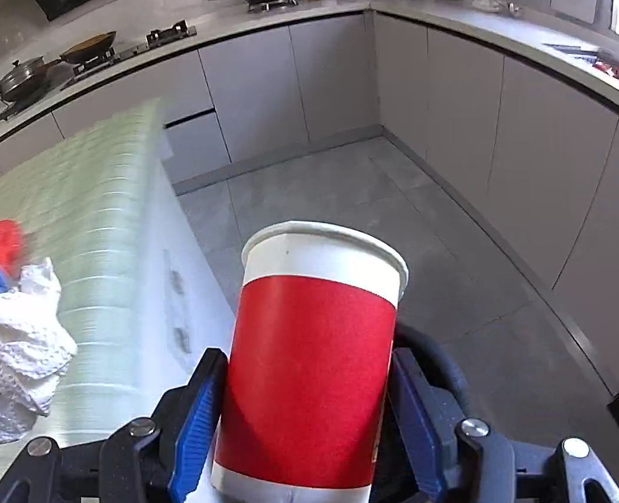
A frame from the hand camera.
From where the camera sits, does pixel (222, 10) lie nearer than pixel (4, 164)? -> nope
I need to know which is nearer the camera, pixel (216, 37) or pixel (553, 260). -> pixel (553, 260)
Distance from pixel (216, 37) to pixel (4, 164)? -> 1.26m
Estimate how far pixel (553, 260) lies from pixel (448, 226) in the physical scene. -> 0.51m
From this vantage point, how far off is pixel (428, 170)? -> 1.66m
